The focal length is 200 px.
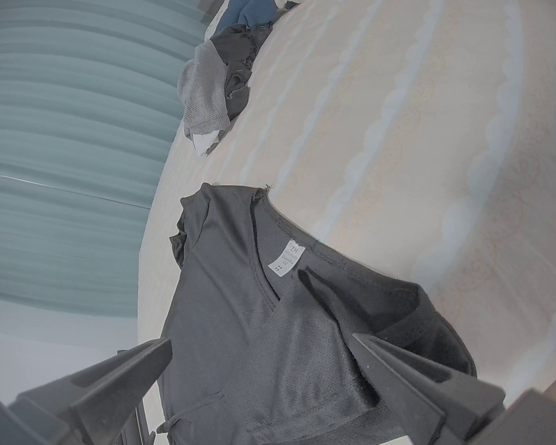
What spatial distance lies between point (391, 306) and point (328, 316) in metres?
0.04

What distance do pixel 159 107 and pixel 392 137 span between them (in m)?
1.61

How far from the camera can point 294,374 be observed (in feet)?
0.38

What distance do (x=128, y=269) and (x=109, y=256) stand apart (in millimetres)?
263

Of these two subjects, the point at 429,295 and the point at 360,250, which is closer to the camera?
the point at 429,295

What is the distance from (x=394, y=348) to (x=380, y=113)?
0.495ft

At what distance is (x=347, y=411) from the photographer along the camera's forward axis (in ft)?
0.27

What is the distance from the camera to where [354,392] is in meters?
0.09

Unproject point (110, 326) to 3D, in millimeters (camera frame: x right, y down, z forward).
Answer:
(-2068, 1261, 1692)

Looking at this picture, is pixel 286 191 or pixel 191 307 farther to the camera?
pixel 191 307

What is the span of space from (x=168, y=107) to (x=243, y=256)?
1.54 metres

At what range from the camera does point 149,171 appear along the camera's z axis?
135.4cm

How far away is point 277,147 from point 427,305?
0.20 meters

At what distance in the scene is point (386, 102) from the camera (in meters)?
0.13

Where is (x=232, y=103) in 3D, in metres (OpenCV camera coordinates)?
(-0.074, -0.211, 0.313)

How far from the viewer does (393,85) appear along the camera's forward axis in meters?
0.12

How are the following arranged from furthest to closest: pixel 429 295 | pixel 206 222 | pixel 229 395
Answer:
pixel 206 222
pixel 229 395
pixel 429 295

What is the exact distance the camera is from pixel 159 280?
52.9 centimetres

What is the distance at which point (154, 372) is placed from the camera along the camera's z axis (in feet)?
0.20

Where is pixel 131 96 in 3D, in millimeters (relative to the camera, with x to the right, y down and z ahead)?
(-997, -930, 1028)

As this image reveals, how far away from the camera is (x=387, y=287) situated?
0.10 metres

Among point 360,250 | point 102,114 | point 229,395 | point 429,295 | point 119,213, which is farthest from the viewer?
point 119,213
